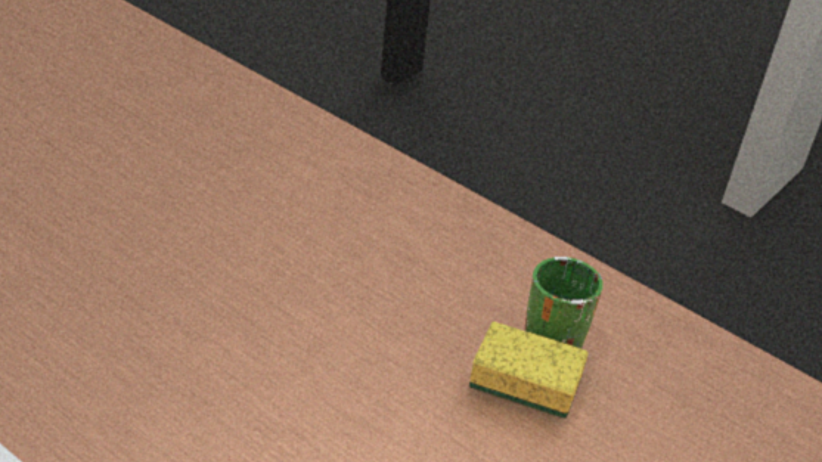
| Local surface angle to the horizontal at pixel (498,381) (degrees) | 89 |
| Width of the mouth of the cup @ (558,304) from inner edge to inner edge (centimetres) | 5 |
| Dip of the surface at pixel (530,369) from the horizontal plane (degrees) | 1 |
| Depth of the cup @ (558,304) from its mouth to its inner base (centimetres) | 7 |
